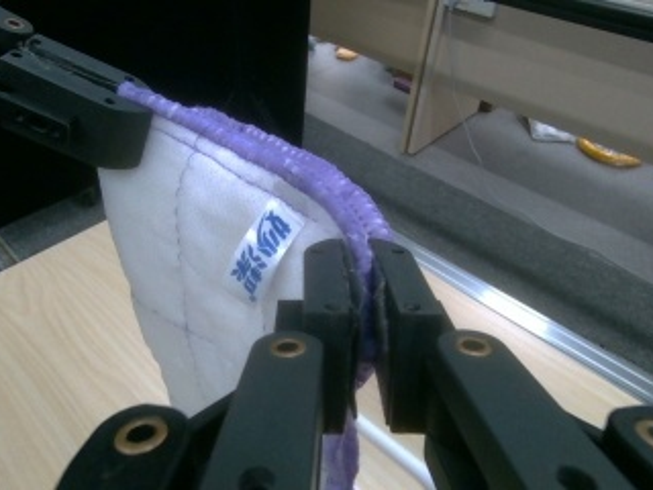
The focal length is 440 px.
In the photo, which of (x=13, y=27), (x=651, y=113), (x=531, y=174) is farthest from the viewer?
(x=531, y=174)

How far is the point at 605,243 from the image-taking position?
1.533 metres

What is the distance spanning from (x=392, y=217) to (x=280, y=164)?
1486mm

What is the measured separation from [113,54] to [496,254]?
1.290 meters

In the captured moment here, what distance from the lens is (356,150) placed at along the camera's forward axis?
1.867 meters

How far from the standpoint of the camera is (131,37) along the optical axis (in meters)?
1.175

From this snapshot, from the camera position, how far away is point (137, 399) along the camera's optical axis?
0.399m

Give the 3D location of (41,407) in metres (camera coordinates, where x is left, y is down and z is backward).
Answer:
(0.257, 0.146, -0.387)

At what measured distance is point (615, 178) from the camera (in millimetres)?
1832

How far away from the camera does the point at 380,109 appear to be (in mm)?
2137

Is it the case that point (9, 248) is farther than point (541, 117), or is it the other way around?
point (541, 117)

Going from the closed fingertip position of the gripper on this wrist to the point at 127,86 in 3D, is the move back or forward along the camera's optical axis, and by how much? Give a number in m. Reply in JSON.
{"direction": "forward", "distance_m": 0.022}

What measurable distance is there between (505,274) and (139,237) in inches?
55.21

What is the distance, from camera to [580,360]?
46.63 inches

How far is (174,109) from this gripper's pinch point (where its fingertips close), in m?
0.076

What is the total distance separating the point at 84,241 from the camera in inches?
21.10

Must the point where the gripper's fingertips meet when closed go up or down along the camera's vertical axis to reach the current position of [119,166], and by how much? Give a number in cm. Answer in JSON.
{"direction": "up", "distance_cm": 3.4}

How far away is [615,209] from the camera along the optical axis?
1681 mm

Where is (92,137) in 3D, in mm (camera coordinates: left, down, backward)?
(70, -32, -129)

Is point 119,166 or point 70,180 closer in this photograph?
point 119,166

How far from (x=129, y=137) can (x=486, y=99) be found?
165.2 cm

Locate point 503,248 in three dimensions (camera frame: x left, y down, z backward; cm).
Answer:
(-58.6, 1.0, -149.3)

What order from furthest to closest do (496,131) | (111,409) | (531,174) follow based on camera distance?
(496,131) > (531,174) > (111,409)

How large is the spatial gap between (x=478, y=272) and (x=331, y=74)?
1.472 metres

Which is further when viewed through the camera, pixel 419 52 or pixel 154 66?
pixel 419 52

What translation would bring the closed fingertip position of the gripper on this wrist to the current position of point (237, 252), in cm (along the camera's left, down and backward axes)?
(2.9, -0.7, -0.7)

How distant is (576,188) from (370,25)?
102.8 centimetres
